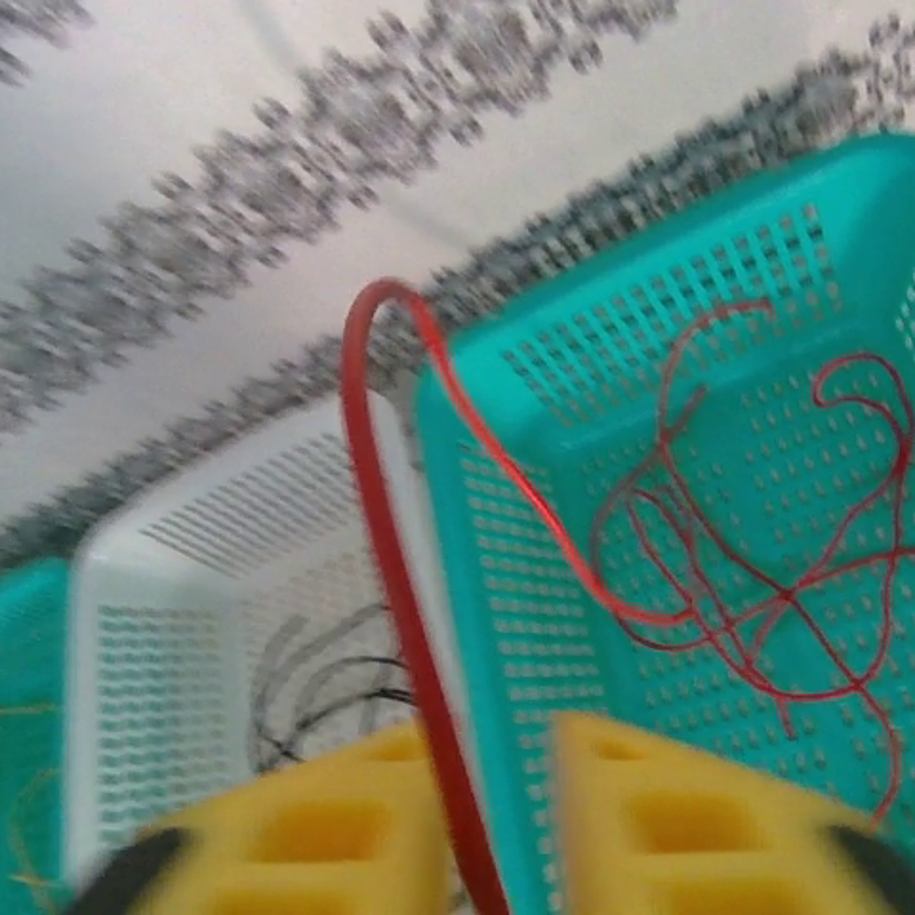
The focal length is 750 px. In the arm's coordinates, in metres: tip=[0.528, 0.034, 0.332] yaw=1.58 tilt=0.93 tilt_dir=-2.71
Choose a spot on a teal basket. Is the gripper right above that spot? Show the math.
Teal basket: pixel (868, 243)
Going straight down, the gripper lands at: (827, 752)
Offset right in the picture ≈ 0.060 m
Offset up in the picture ≈ 0.222 m
Picture right, in the arm's axes = (cos(yaw), sin(yaw)) = (cos(1.58), sin(1.58)) = (-0.009, 1.000)
Picture up, in the arm's axes = (-sin(yaw), cos(yaw)) = (-1.000, -0.009)
Move = offset right × picture right + offset up × picture up = 0.060 × (-0.009, 1.000) + 0.222 × (-1.000, -0.009) = (-0.223, 0.058) m
Target = tip + move = (0.528, 0.034) + (-0.223, 0.058) = (0.305, 0.092) m
Distance to move = √((-0.223)² + 0.058²) = 0.230 m
Lined up (within 0.02 m)? 0.230 ≥ 0.02, so no
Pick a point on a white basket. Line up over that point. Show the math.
White basket: pixel (248, 542)
Going straight down, the gripper lands at: (827, 752)
Offset right in the picture ≈ -0.340 m
Offset up in the picture ≈ 0.137 m
Picture right, in the arm's axes = (cos(yaw), sin(yaw)) = (cos(1.58), sin(1.58)) = (-0.009, 1.000)
Picture up, in the arm's axes = (-sin(yaw), cos(yaw)) = (-1.000, -0.009)
Move = offset right × picture right + offset up × picture up = -0.340 × (-0.009, 1.000) + 0.137 × (-1.000, -0.009) = (-0.134, -0.341) m
Target = tip + move = (0.528, 0.034) + (-0.134, -0.341) = (0.394, -0.307) m
Distance to move = √((-0.134)² + (-0.341)²) = 0.366 m
Lined up before the move (within 0.02 m)? 0.366 ≥ 0.02, so no
